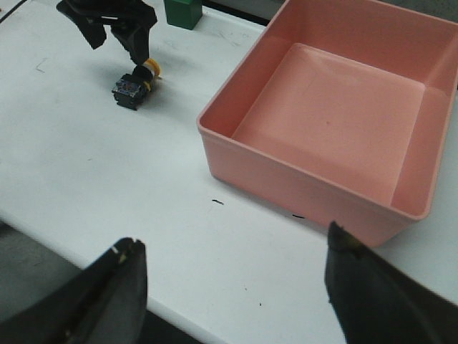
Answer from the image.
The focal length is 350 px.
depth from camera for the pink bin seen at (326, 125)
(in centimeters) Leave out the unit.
49.6
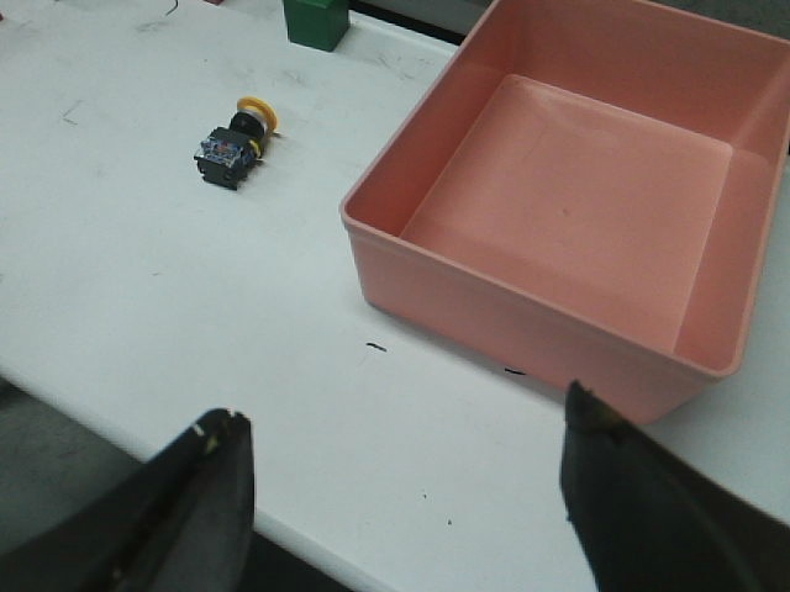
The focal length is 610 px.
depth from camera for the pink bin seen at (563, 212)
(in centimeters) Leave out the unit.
49.8
